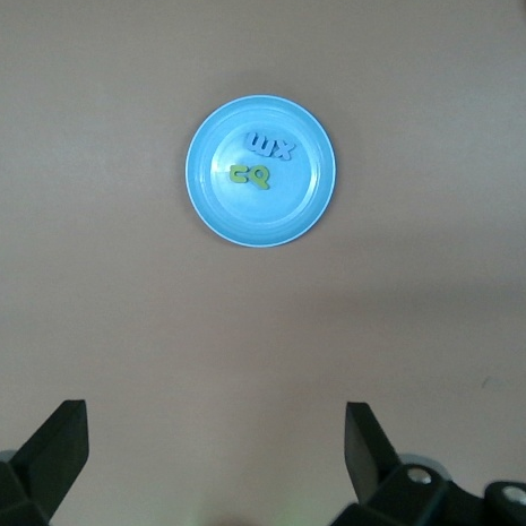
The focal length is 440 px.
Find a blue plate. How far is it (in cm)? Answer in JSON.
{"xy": [260, 160], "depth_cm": 59.9}
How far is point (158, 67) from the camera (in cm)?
58.9
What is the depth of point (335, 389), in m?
0.655
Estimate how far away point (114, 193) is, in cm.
61.8
